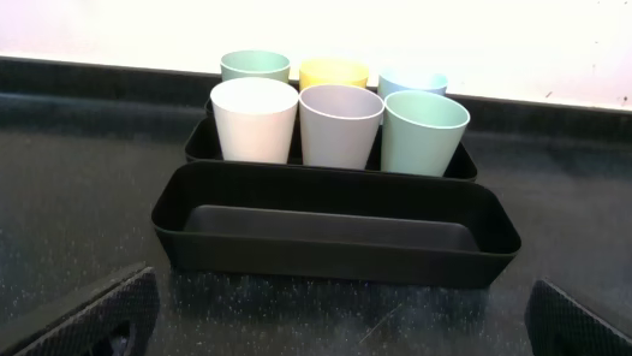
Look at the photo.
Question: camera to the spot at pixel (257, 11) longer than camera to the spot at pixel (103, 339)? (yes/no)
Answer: Yes

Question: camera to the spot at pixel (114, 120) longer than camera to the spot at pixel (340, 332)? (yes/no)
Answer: Yes

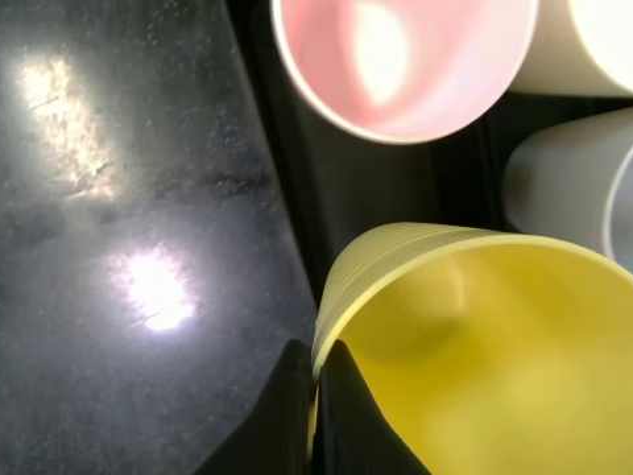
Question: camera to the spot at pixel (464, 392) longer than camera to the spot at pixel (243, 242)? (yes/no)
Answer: No

